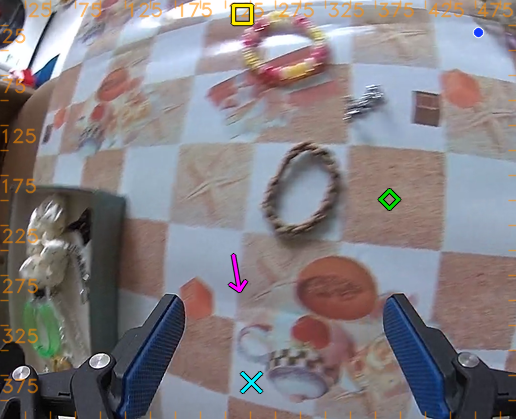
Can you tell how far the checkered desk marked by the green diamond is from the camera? ~17.8 cm.
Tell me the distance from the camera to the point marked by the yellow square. ~23.5 cm.
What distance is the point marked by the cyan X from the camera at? ~19.6 cm.
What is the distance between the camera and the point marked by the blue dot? ~15.9 cm.
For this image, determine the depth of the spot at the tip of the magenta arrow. ~20.8 cm.
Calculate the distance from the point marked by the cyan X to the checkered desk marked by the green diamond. ~16.2 cm.
